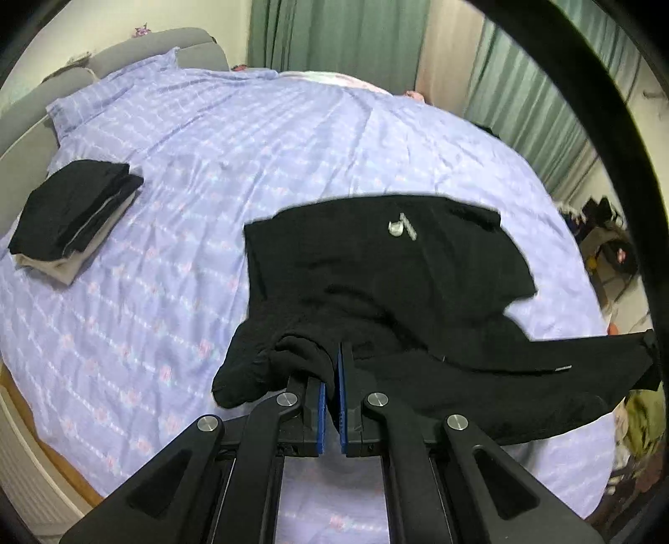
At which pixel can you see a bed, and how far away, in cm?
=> column 209, row 168, 44.0 cm
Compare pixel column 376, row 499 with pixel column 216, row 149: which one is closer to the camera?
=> pixel column 376, row 499
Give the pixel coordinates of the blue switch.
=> I don't see a blue switch.
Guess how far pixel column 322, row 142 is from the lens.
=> approx. 54.8 cm
